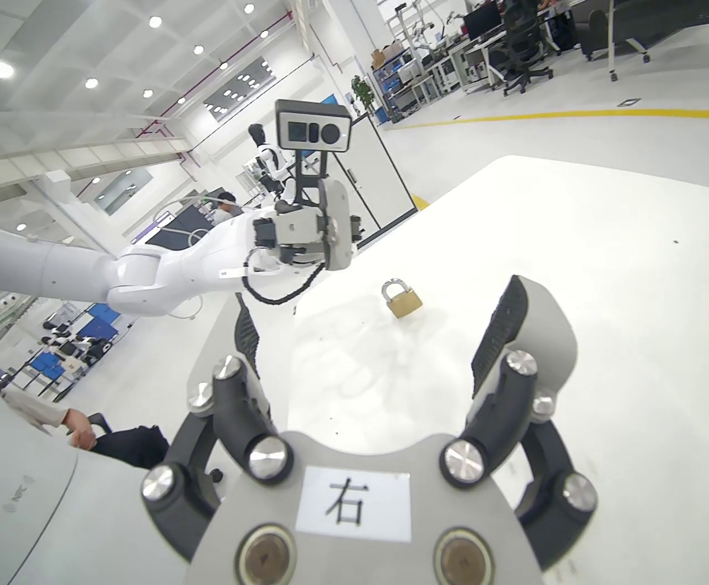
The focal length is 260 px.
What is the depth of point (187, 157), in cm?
582.5
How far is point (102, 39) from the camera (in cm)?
318.9
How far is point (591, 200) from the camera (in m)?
0.346
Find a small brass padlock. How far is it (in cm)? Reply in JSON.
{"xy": [407, 301], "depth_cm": 39.3}
